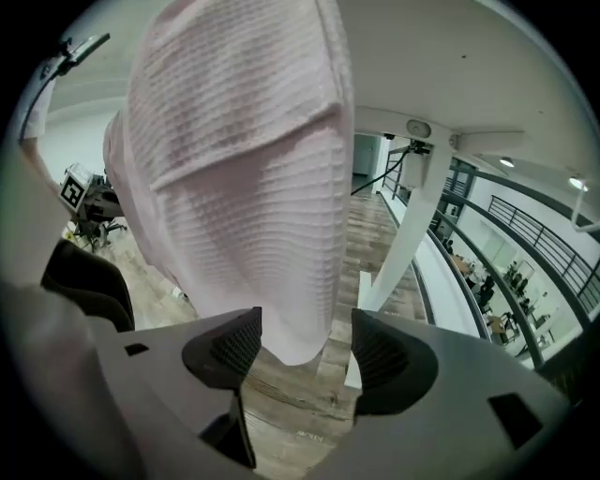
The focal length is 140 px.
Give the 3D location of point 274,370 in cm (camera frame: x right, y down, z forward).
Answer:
(-12.1, 51.0, 43.9)

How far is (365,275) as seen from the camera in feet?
2.91

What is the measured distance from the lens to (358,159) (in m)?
4.91

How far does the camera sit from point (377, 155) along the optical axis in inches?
98.88

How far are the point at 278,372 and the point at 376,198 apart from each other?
286.0 centimetres

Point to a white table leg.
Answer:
(412, 225)

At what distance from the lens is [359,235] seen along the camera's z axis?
1.26m

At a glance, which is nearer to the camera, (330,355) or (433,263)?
(330,355)

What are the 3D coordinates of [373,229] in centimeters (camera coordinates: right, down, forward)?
(71.4, -13.9, 137.1)

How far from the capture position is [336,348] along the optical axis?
519 millimetres

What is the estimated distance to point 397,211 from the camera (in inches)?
66.14

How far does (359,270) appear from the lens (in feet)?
2.98

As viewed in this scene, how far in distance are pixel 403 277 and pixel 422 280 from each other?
14.0 centimetres

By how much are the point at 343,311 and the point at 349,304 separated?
0.184 feet

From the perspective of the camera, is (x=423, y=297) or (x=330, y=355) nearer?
(x=330, y=355)

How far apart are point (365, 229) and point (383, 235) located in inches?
7.78

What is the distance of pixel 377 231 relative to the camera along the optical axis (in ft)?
4.41
